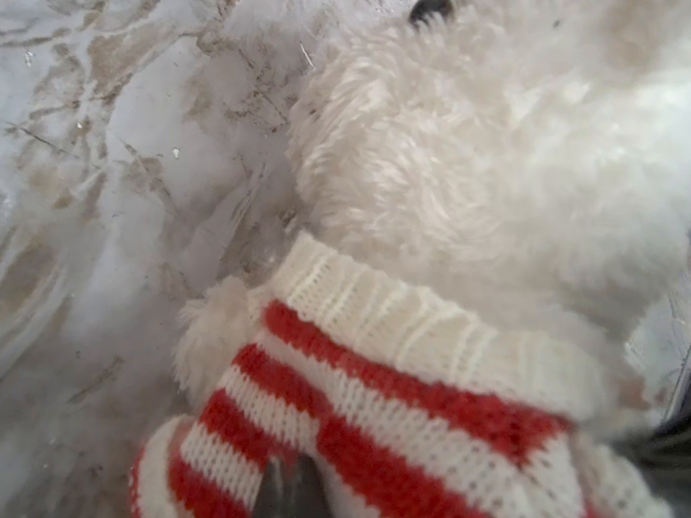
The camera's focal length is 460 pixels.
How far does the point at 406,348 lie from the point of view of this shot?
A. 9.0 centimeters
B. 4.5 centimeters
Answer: A
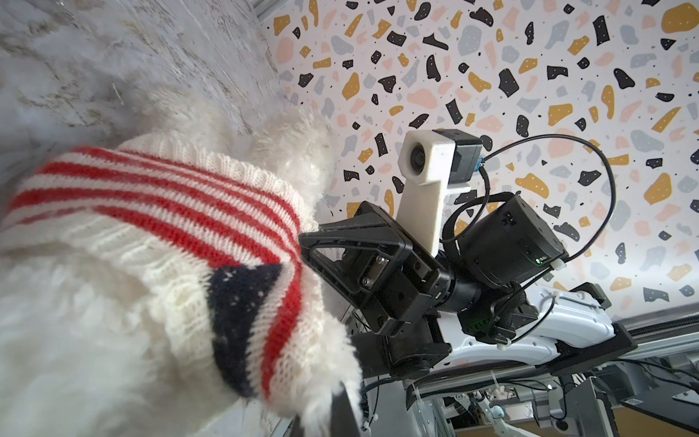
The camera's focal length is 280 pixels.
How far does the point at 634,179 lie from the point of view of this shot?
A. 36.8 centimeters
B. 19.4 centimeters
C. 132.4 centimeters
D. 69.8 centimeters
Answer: D
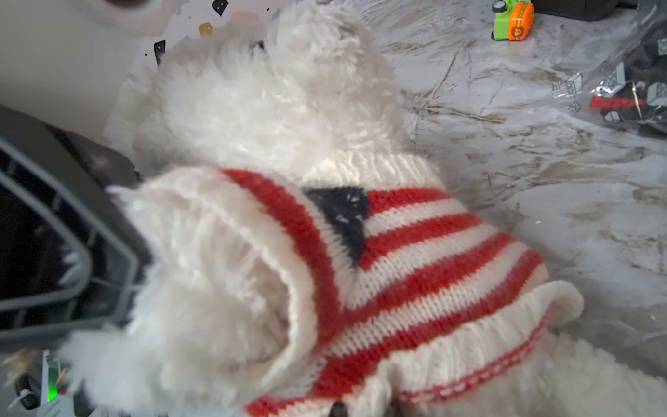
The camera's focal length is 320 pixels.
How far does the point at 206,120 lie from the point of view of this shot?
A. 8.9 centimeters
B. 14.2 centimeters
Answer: B
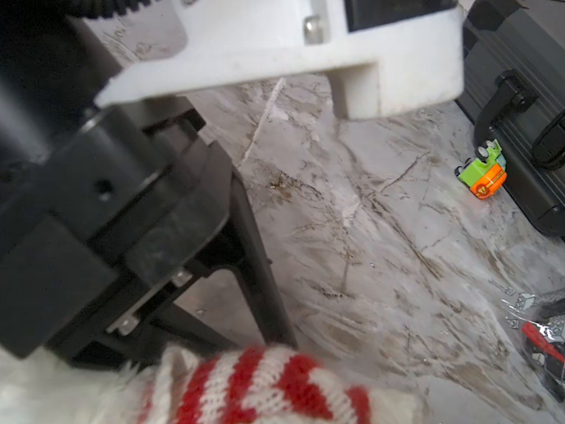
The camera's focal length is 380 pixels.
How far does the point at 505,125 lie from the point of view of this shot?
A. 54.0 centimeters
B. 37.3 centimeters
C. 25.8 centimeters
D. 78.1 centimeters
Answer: B
